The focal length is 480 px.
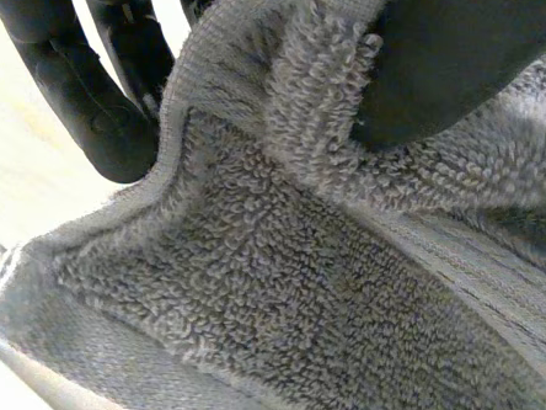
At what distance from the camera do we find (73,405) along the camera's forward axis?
0.545 meters

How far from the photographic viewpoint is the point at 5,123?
53.8cm

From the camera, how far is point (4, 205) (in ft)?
1.758

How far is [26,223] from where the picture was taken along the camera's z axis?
539 mm

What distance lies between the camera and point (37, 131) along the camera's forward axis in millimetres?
541

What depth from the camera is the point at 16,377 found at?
1.750 feet
